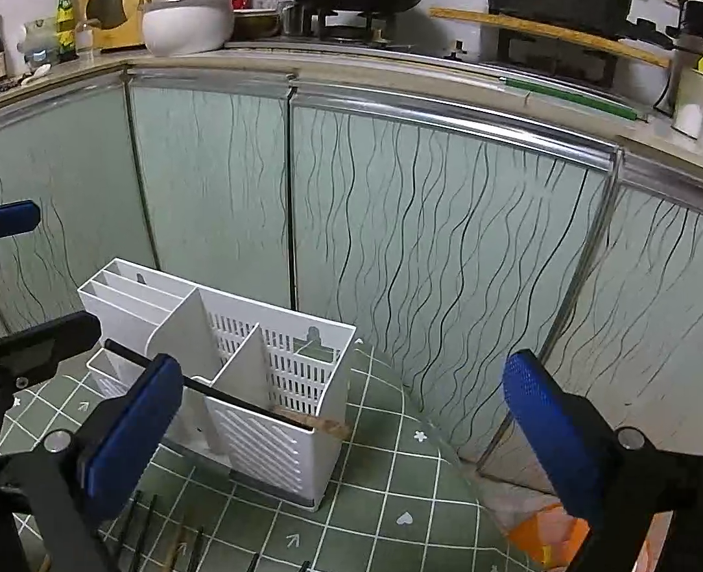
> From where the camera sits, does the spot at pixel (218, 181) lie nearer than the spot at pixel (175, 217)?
Yes
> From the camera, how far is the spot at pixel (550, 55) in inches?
Its depth is about 22.8 inches.
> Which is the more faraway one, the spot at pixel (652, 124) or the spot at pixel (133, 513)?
The more distant is the spot at pixel (652, 124).
